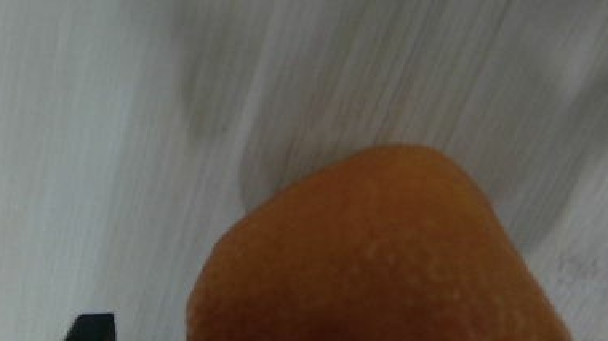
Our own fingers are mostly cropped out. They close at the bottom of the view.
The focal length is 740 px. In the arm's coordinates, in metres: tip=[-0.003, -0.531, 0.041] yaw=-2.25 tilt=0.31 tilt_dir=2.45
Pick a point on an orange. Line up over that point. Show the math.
Orange: at (378, 304)
Going straight down, the gripper lands at: (326, 238)
Offset right in the picture ≈ 0.007 m
Offset up in the picture ≈ 0.023 m, ignoring height (the point only appears below the landing spot because of the viewpoint)
Picture right, in the arm's axes = (cos(yaw), sin(yaw)) = (cos(-2.25), sin(-2.25)) = (-0.628, -0.778)
Picture up, in the arm's axes = (-sin(yaw), cos(yaw)) = (0.778, -0.628)
Move = offset right * picture right + offset up * picture up = 0.007 * (-0.628, -0.778) + 0.023 * (0.778, -0.628) = (0.013, -0.020) m
New position = tip + move = (-0.003, -0.531) + (0.013, -0.020) = (0.010, -0.551) m
Distance to move = sqrt(0.013^2 + (-0.020)^2) = 0.024 m
Already lined up (within 0.02 m)? 0.024 >= 0.02, so no
